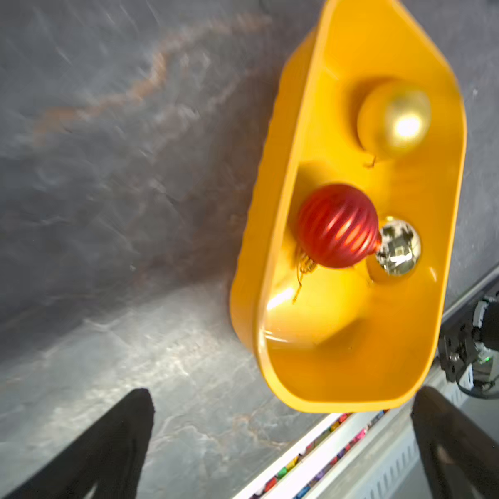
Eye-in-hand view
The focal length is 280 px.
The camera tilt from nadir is 27 degrees.
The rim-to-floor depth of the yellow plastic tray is 6.6cm.
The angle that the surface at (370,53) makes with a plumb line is 5 degrees.
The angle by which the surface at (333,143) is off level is 2 degrees.
